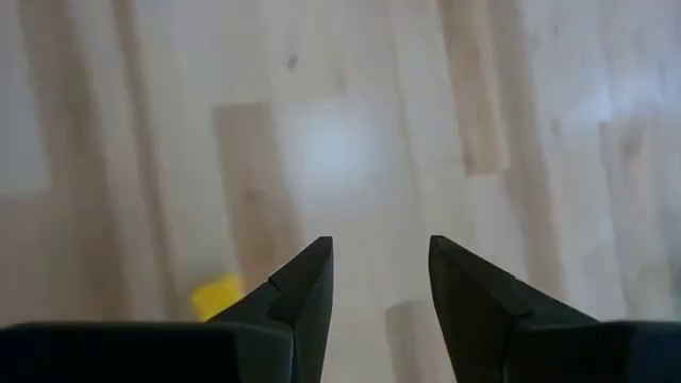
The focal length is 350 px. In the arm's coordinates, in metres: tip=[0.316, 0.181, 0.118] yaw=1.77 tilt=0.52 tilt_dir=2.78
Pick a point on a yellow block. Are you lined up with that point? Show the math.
Yellow block: pixel (217, 295)
Where the gripper would land: (307, 235)
Error right in the image ≈ -0.053 m
Error up in the image ≈ -0.032 m
Image right, in the arm's axes = (cos(yaw), sin(yaw)) = (cos(1.77), sin(1.77)) = (-0.198, 0.980)
Image up, in the arm's axes = (-sin(yaw), cos(yaw)) = (-0.980, -0.198)
Move = error right × image right + error up × image up = -0.053 × (-0.198, 0.980) + (-0.032) × (-0.980, -0.198) = (0.042, -0.046) m
Target = tip + move = (0.316, 0.181) + (0.042, -0.046) = (0.358, 0.135) m
Length of the move = √(0.042² + (-0.046)²) = 0.062 m
Lined up (within 0.02 m)? 0.062 ≥ 0.02, so no
